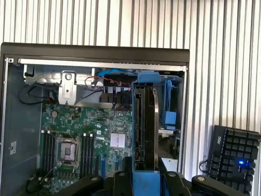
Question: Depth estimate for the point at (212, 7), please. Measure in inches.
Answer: 19.7 in or so.

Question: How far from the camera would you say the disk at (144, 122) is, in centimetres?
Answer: 12.0 cm.

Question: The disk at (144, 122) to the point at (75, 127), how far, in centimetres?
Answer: About 43.1 cm.

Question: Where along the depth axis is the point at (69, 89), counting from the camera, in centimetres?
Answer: Its depth is about 41.9 cm.

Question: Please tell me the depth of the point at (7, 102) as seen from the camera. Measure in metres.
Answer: Somewhere near 0.366 m.

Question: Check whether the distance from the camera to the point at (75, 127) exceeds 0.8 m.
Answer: No

